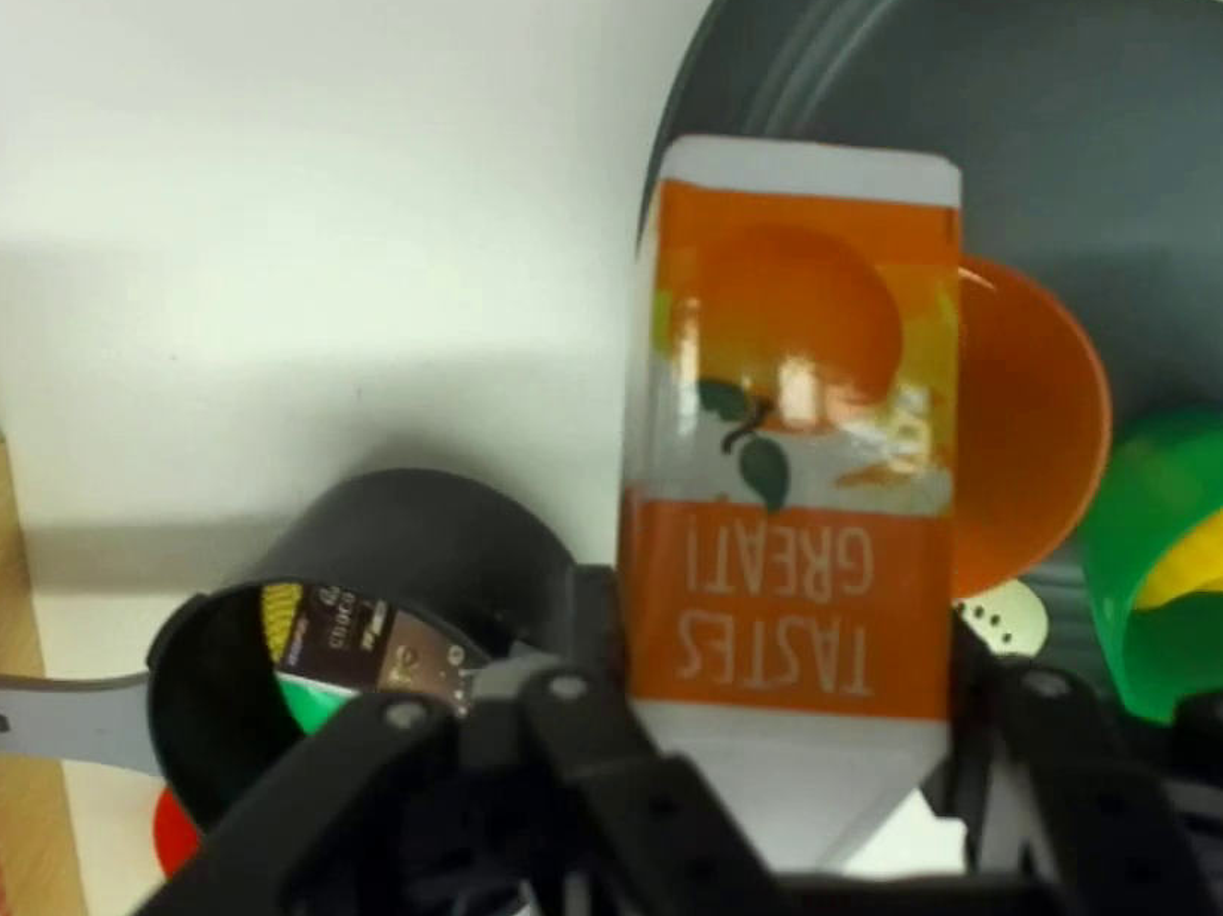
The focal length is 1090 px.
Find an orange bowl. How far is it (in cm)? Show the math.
Pixel: (1036, 396)
Edge pixels: (1029, 569), (1038, 284)
Size in pixels = sqrt((1038 - 1029)^2 + (569 - 284)^2) = 285 px
Real size ≈ 5.6 cm
Distance from the camera = focal length * real size / size in pixels = 1090 * 5.6 / 285 = 21.4 cm
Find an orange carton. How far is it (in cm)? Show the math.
Pixel: (784, 555)
Edge pixels: (623, 499), (950, 506)
Size in pixels = sqrt((950 - 623)^2 + (506 - 499)^2) = 327 px
Real size ≈ 4.2 cm
Distance from the camera = focal length * real size / size in pixels = 1090 * 4.2 / 327 = 14.0 cm
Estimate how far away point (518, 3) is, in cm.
28.8
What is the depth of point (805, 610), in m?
0.138
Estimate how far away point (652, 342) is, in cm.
14.5
